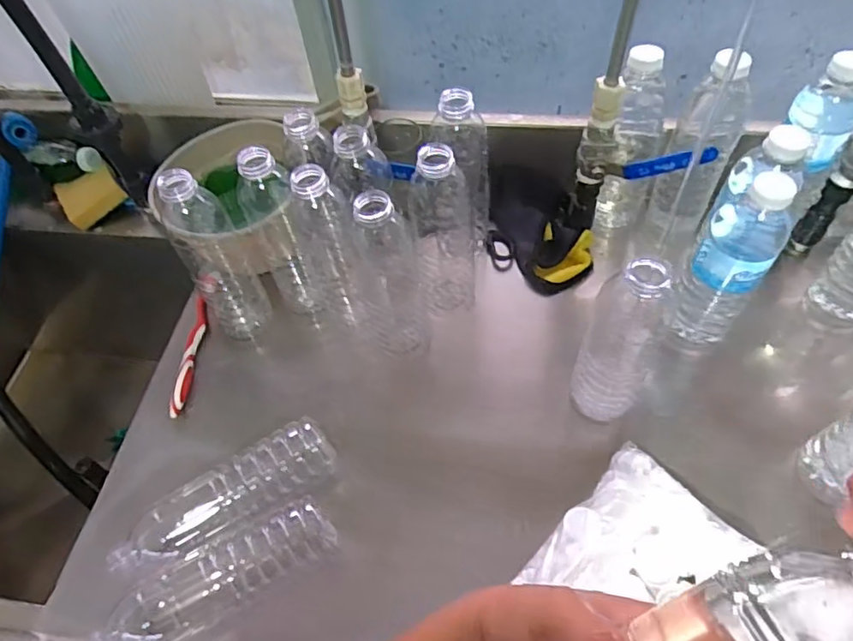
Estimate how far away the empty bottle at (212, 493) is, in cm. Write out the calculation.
Edge pixels: (107, 557), (332, 444)
Physical size ≈ 23.1 cm
Apparent size = sqrt((332 - 107)^2 + (557 - 444)^2) = 252 px
Focal length ≈ 580 px
Distance = focal length * physical size / apparent size = 580 * 23.1 / 252 = 53.2 cm
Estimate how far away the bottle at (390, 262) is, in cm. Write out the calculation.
Edge pixels: (375, 189), (405, 355)
Physical size ≈ 16.4 cm
Apparent size = sqrt((405 - 375)^2 + (355 - 189)^2) = 169 px
Distance = focal length * physical size / apparent size = 580 * 16.4 / 169 = 56.3 cm
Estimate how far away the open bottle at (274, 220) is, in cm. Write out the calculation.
Edge pixels: (254, 145), (296, 313)
Physical size ≈ 17.9 cm
Apparent size = sqrt((296 - 254)^2 + (313 - 145)^2) = 173 px
Distance = focal length * physical size / apparent size = 580 * 17.9 / 173 = 60.0 cm
